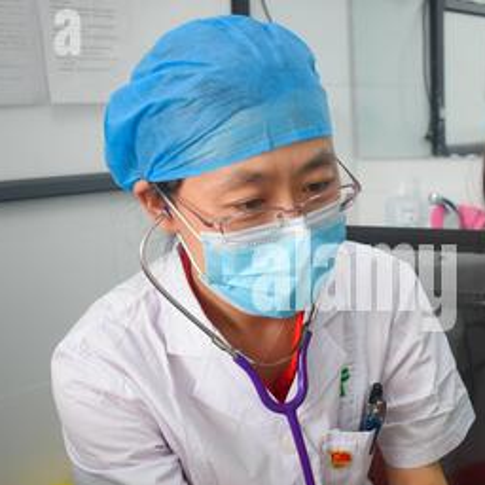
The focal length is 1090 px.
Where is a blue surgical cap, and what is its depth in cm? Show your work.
Pixel: (213, 101)
Endpoints: (107, 141), (313, 63)
Apparent size = sqrt((313 - 107)**2 + (141 - 63)**2) = 220 px
Physical size ~ 18.8 cm
Depth = focal length * physical size / apparent size = 1090 * 18.8 / 220 = 93.1 cm
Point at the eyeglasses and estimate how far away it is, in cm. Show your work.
Pixel: (277, 213)
Endpoints: (171, 205), (359, 192)
Apparent size = sqrt((359 - 171)**2 + (205 - 192)**2) = 188 px
Physical size ~ 16.6 cm
Depth = focal length * physical size / apparent size = 1090 * 16.6 / 188 = 96.2 cm
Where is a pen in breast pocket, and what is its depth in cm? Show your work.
Pixel: (374, 413)
Endpoints: (370, 453), (377, 383)
Apparent size = sqrt((377 - 370)**2 + (453 - 383)**2) = 70 px
Physical size ~ 6.7 cm
Depth = focal length * physical size / apparent size = 1090 * 6.7 / 70 = 104.3 cm
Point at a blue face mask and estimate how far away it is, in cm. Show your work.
Pixel: (273, 264)
Endpoints: (201, 281), (341, 243)
Apparent size = sqrt((341 - 201)**2 + (281 - 243)**2) = 145 px
Physical size ~ 13.0 cm
Depth = focal length * physical size / apparent size = 1090 * 13.0 / 145 = 97.7 cm
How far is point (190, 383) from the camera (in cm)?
98.3
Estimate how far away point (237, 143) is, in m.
0.921
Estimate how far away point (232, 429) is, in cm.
98.6
